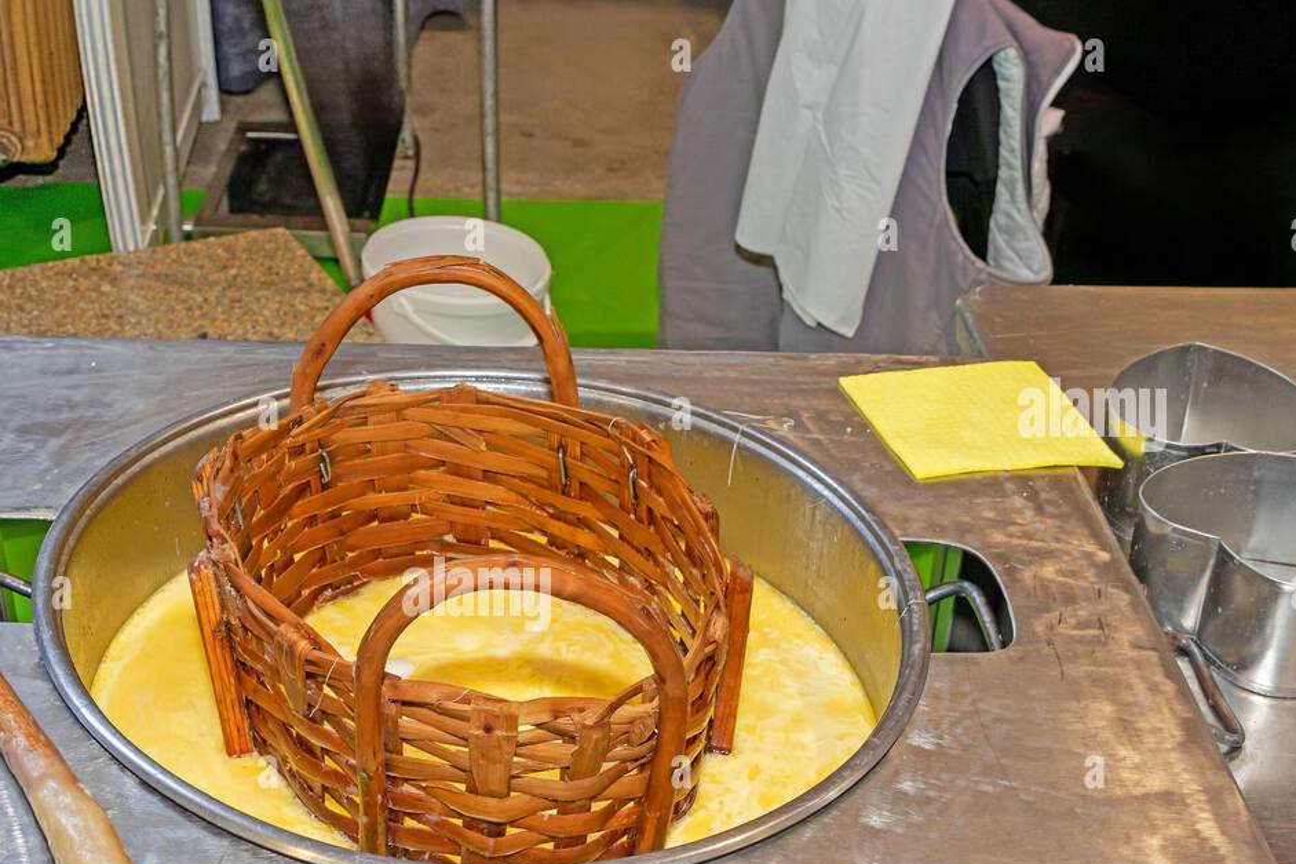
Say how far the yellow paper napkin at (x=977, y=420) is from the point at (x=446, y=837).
Estimated: 1.5 feet.
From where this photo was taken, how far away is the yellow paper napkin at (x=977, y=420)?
Estimated at 5.3 feet.
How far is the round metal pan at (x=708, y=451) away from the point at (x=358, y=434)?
About 0.7 feet.
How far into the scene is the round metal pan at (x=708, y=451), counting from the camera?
Roughly 5.3 feet.
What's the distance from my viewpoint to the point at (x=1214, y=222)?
7.4 feet or so.
